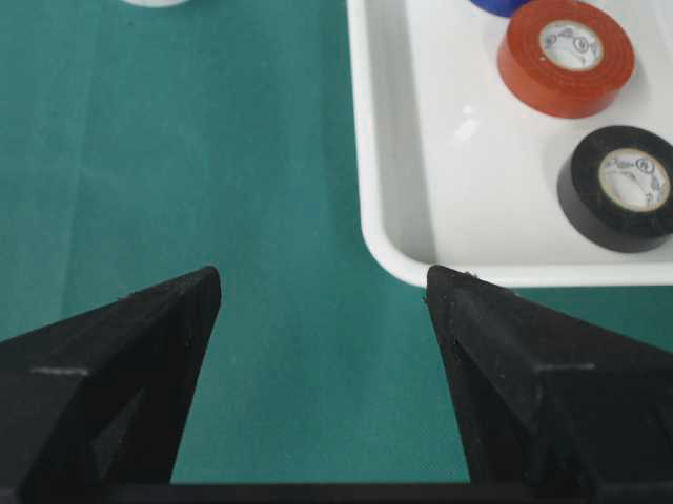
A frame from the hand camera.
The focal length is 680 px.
In this image, the depth of point [554, 365] is roughly 0.09 m.
In the real scene, point [80, 356] and point [510, 88] are separated by 0.34 m, point to point.
As far as I can tell, point [156, 32] is 0.39 m from the camera.
